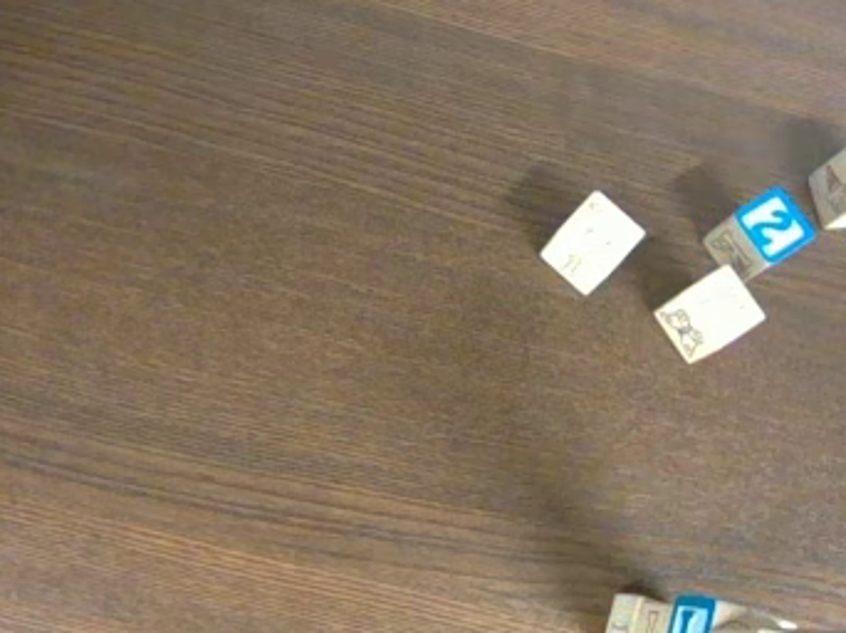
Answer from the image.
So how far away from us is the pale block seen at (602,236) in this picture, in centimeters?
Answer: about 36.5 centimeters
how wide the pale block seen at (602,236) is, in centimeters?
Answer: about 4.0 centimeters
